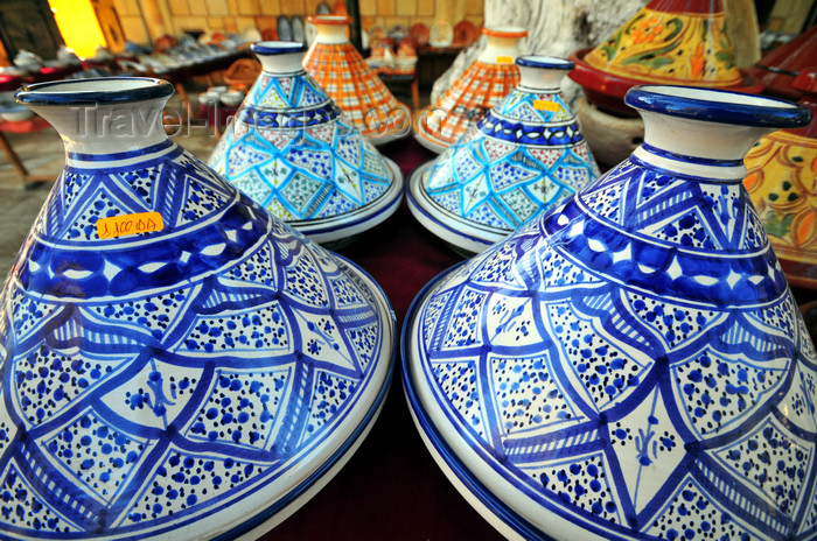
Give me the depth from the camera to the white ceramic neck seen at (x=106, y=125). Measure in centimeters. 25.6
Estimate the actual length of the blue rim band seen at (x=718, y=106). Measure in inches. 3.2
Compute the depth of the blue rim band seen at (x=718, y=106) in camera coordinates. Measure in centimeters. 22.2
